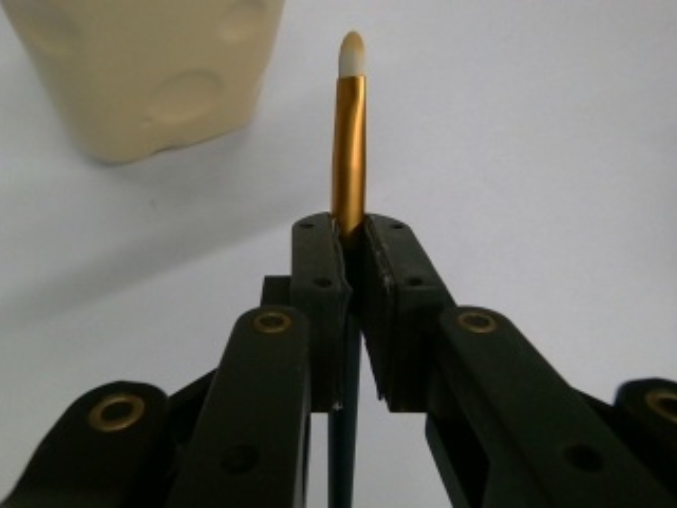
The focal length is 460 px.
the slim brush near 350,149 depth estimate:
11.2 centimeters
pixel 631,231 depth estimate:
26.5 centimeters
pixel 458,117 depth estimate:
24.8 centimeters
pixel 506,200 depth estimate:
24.4 centimeters
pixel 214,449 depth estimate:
4.9 centimeters
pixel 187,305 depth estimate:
18.2 centimeters
